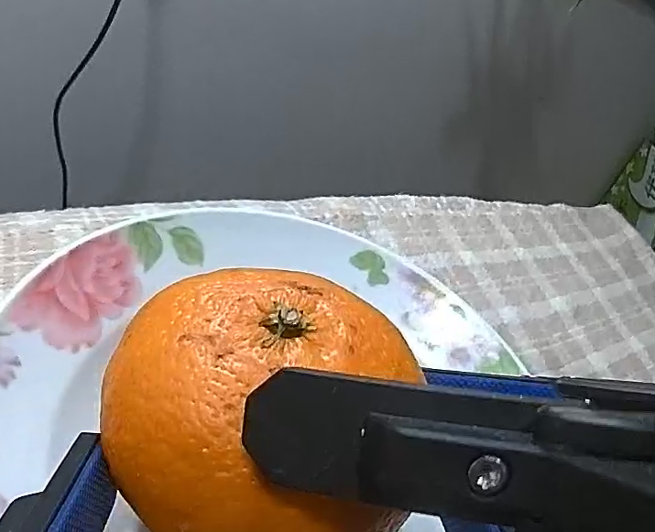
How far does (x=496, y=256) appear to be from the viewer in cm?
29.9

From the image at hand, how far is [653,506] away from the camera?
0.047m

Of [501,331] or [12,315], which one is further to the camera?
[501,331]

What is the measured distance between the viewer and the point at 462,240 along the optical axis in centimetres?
29.7

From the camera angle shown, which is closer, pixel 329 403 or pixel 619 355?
pixel 329 403

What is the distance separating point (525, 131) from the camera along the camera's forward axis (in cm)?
60.5

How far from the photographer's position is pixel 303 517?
8.9 cm

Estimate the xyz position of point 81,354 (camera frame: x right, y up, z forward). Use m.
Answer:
(-0.067, -0.024, 0.143)

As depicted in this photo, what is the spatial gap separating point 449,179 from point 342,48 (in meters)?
0.234

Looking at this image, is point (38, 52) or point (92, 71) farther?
point (92, 71)

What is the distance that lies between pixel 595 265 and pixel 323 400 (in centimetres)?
31.7

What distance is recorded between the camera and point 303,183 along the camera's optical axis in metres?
0.518

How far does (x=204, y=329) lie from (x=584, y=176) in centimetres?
75.3

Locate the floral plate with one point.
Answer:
(29, 344)

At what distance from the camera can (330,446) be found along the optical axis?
81mm

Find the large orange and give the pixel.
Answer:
[186, 425]

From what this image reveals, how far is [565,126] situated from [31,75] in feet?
1.889

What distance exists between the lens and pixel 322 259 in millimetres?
198

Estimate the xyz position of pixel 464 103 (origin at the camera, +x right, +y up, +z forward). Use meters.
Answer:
(0.138, 0.162, 0.533)
